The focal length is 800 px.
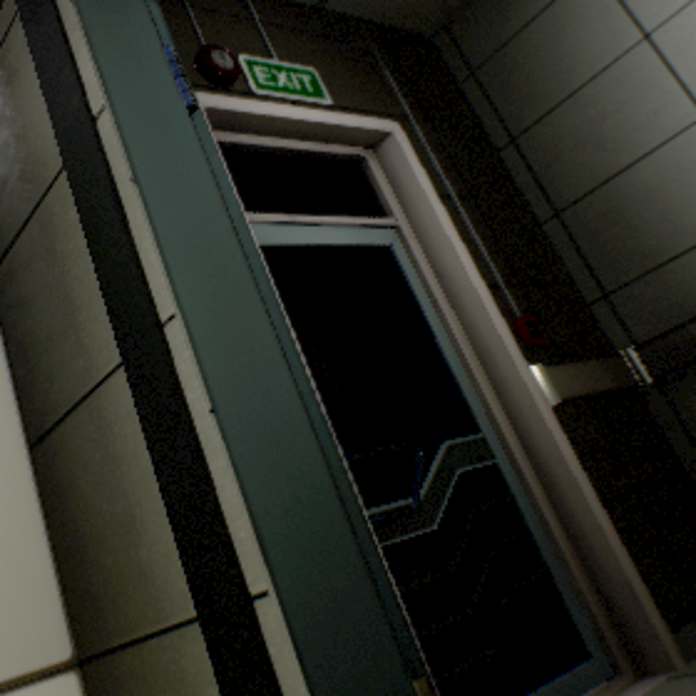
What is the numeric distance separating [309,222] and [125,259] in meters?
1.99

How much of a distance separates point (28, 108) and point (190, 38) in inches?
66.6

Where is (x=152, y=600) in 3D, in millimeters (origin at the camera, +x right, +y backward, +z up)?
(-379, -1531, -473)

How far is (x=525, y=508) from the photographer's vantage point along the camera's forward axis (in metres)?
3.51

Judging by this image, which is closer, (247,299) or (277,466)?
(277,466)

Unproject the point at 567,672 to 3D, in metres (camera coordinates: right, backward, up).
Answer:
(0.73, -3.23, -1.13)

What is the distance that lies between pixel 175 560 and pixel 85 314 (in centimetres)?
54

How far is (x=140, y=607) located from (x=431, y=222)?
8.71 ft

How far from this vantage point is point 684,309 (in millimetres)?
4095

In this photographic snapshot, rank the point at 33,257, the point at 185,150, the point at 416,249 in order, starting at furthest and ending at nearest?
the point at 416,249 → the point at 33,257 → the point at 185,150

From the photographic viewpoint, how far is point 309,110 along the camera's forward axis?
3.57m

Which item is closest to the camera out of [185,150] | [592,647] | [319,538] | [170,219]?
[319,538]

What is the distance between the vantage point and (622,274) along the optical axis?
426 centimetres

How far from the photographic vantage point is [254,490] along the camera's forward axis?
135 centimetres

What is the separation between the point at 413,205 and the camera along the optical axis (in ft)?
12.8

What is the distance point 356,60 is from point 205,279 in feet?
9.80

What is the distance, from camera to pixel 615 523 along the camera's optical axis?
360cm

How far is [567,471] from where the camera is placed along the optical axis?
3.54 metres

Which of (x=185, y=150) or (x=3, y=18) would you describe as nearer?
(x=185, y=150)

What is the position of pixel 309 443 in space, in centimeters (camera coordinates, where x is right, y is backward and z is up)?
(-8, -148, -17)

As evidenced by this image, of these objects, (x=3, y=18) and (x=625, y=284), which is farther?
(x=625, y=284)

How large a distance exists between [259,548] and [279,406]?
26 cm

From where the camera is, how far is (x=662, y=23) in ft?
13.1
